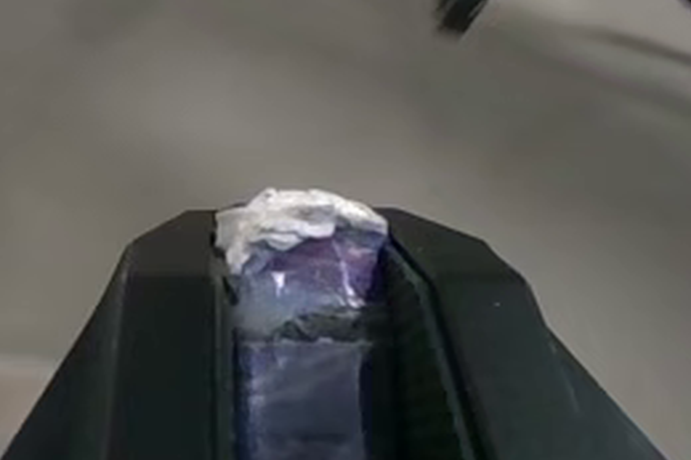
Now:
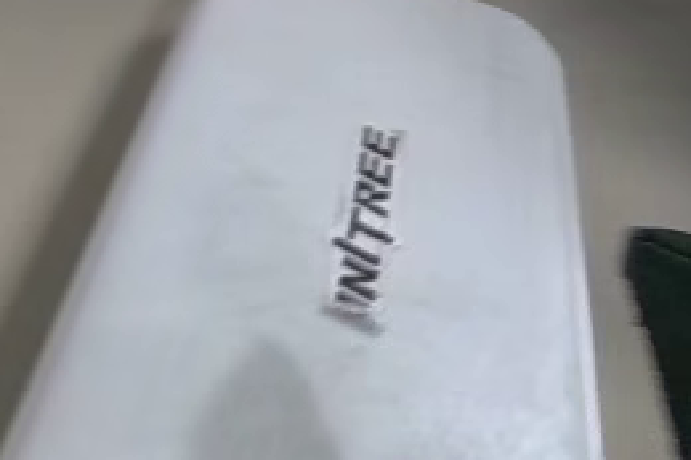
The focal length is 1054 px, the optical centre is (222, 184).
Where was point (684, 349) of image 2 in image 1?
on the gripper
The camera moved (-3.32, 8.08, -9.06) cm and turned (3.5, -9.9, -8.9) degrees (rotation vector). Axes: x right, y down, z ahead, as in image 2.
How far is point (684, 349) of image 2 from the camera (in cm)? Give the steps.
In image 1: it moves with the camera, so can't triangulate
Estimated depth ≈ 9.2 cm
